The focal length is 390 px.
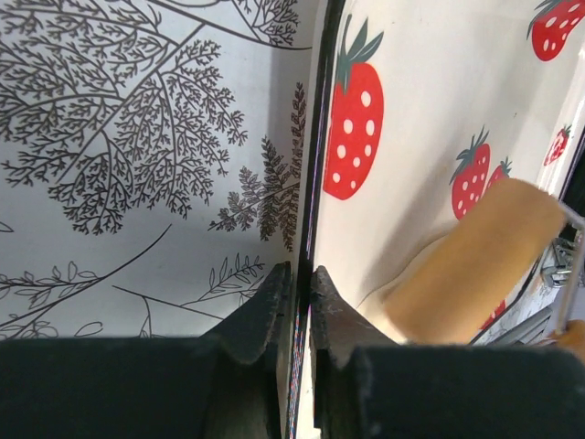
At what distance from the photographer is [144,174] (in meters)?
0.103

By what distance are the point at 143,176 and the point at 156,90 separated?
22 millimetres

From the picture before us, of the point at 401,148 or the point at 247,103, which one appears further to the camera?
the point at 401,148

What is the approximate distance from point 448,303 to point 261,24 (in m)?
0.151

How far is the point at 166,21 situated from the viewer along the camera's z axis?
0.308ft

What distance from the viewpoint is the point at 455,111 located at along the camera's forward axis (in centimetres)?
19.9

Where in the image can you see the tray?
(313,186)

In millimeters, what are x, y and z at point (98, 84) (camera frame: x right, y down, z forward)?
(-43, -30, 89)

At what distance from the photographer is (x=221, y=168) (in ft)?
0.390

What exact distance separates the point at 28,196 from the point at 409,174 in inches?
6.08

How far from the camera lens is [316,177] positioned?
134 millimetres

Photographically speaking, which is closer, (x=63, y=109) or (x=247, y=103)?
(x=63, y=109)

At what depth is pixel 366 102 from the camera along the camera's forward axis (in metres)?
0.149

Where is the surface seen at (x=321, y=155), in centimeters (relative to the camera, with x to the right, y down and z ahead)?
(1.0, -2.1, 13.3)

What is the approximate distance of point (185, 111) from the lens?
0.105 meters

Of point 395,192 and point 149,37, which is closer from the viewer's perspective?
point 149,37

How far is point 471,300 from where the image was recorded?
187 millimetres
